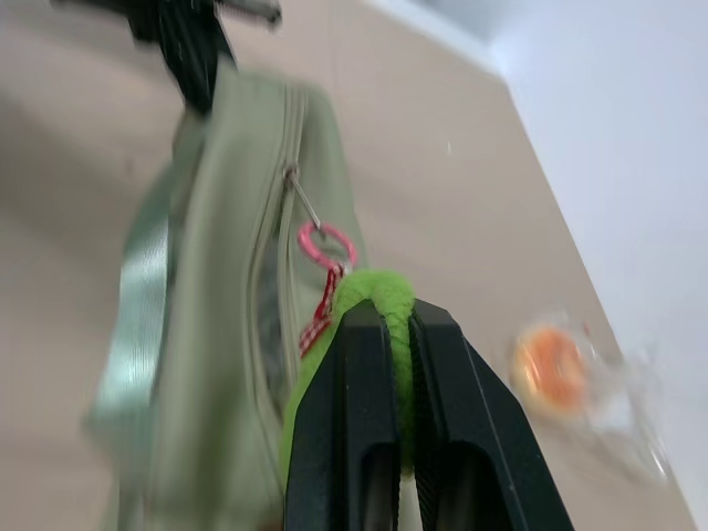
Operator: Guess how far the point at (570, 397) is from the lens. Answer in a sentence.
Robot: Its depth is about 40.7 cm.
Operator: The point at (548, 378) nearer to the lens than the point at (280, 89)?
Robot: nope
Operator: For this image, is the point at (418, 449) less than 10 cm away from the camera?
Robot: yep
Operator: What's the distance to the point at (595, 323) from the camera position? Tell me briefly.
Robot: Depth: 50.5 cm.
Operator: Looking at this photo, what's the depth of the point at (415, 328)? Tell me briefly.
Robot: Approximately 7.9 cm.
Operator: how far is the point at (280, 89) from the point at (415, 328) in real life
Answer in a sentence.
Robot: I'd say 14.7 cm.
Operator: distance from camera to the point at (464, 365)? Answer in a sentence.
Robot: The camera is 7.0 cm from the point at (464, 365).
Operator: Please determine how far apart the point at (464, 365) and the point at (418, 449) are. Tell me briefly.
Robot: About 1.6 cm apart.
